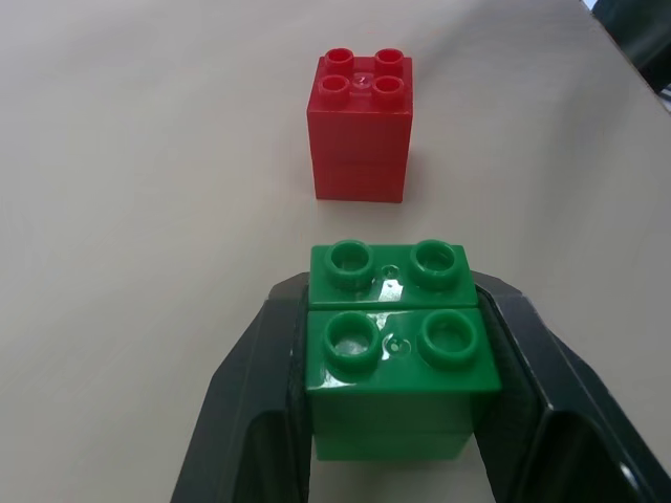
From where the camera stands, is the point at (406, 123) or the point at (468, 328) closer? The point at (468, 328).
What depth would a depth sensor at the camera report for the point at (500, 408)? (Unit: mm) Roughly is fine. Approx. 68 mm.
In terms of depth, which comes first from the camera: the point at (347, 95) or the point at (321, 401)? The point at (321, 401).
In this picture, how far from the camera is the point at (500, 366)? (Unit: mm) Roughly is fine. Approx. 68 mm.
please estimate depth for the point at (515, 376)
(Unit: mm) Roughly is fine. Approx. 63 mm.
